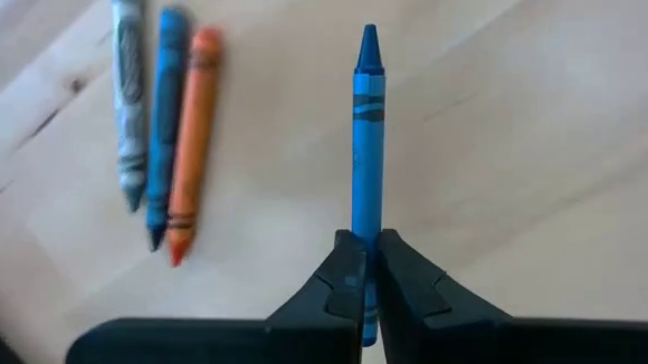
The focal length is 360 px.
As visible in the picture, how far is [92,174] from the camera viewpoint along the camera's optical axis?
15.1cm

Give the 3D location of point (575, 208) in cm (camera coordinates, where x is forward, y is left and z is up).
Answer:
(12.2, -8.8, -0.9)

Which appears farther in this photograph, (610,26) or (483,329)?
(610,26)

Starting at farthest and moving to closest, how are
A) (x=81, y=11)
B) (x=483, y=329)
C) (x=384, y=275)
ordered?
(x=81, y=11) > (x=384, y=275) > (x=483, y=329)

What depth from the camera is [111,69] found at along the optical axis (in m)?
0.140

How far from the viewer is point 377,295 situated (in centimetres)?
8.8

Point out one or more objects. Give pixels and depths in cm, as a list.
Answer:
- thin blue wax crayon [367, 150]: 9.4 cm

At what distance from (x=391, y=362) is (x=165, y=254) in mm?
111

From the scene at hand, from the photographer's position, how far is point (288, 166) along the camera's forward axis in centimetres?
13.6

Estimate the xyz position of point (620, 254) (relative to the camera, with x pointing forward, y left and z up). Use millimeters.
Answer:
(123, -105, -26)

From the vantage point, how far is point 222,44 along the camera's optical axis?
131 millimetres

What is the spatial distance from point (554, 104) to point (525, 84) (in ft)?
0.039

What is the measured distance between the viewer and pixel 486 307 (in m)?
0.060

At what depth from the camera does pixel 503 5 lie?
0.371 ft

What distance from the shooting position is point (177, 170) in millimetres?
138

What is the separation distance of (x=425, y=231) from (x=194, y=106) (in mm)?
95

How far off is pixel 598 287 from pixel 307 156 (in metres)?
0.116

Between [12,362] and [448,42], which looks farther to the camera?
[12,362]
